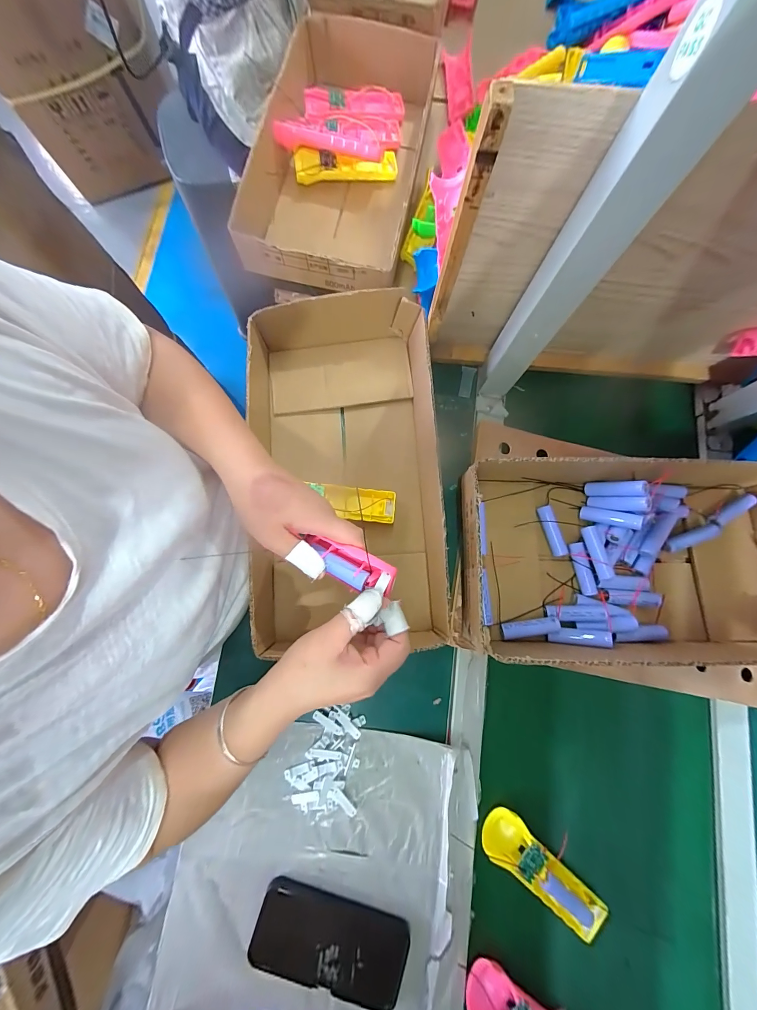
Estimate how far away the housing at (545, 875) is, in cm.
38.4
